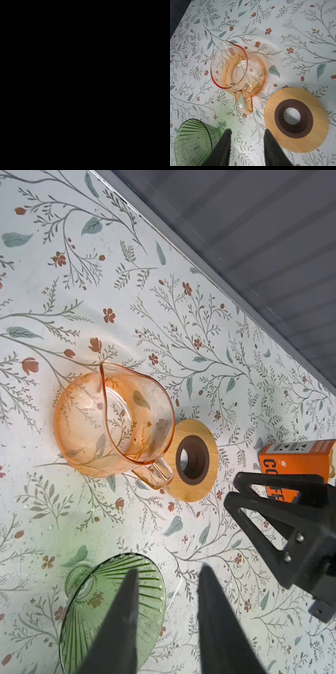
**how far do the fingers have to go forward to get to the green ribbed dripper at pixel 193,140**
Roughly 2.7in

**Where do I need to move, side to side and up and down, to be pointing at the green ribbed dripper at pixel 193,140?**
Left: 4.7in, down: 4.6in

